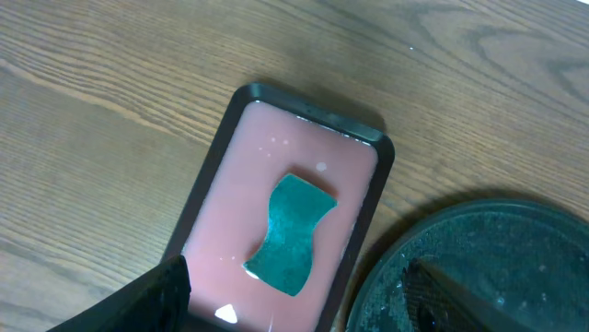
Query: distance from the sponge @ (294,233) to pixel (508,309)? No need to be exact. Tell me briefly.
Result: Roughly 265 mm.
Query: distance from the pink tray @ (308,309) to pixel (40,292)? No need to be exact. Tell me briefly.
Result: Roughly 303 mm.
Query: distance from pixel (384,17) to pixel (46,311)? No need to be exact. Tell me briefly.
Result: Roughly 529 mm.
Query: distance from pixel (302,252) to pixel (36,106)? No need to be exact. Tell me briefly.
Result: Roughly 360 mm.
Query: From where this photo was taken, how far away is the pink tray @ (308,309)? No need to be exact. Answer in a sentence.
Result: That's 335 mm.
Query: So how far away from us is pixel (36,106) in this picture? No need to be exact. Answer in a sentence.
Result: That's 355 mm.
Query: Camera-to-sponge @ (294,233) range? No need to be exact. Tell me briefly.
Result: Maybe 318 mm.
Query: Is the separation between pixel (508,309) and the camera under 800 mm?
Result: Yes
